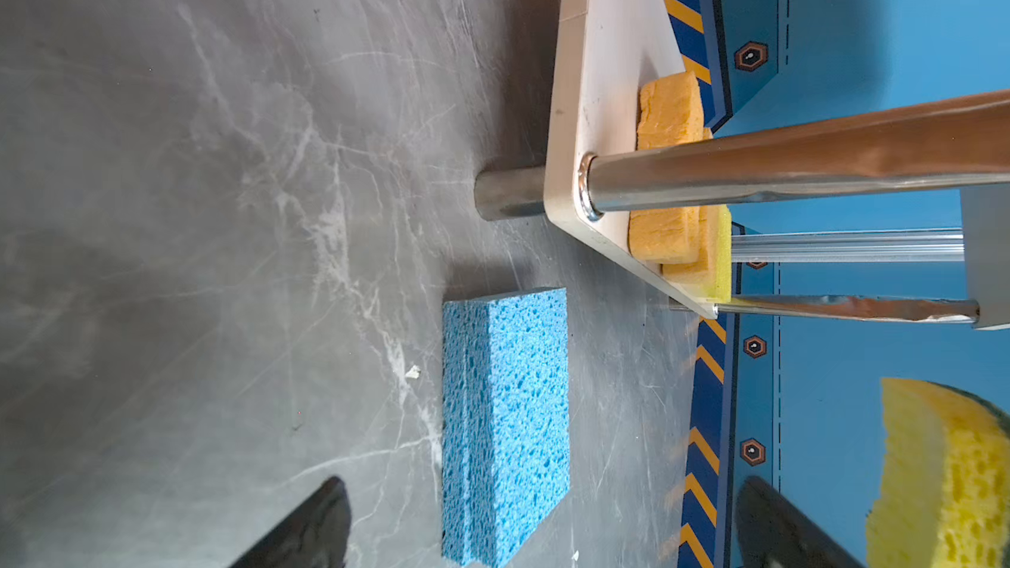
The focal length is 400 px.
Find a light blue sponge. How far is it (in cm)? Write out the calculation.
Position in the image: (506, 332)
Edges: (506, 294), (506, 563)
Apparent size = 563 - 294 = 269 px
Actual size ≈ 12.3 cm
Distance = focal length · actual size / apparent size = 400 · 12.3 / 269 = 18.3 cm
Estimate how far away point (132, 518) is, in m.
0.104
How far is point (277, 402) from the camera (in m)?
0.134
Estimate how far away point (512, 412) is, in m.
0.199
